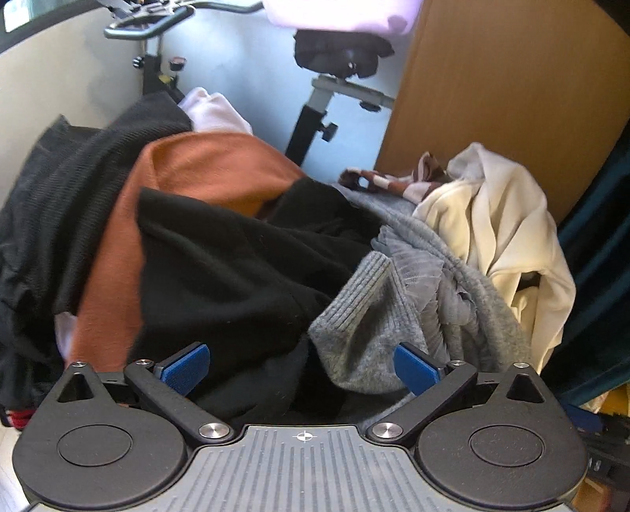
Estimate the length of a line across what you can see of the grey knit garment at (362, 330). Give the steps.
Real size ≈ 6.7 cm
Edge pixels: (317, 352), (412, 308)
Apparent size = √((412 - 317)² + (352 - 308)²) = 105 px
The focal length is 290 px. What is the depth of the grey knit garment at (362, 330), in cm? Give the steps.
Distance = focal length × real size / apparent size = 290 × 6.7 / 105 = 18.5 cm
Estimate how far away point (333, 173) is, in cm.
85.7
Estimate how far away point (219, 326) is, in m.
0.167
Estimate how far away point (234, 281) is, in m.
0.184
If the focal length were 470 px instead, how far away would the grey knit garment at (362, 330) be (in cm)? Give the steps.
Distance = focal length × real size / apparent size = 470 × 6.7 / 105 = 30.0 cm
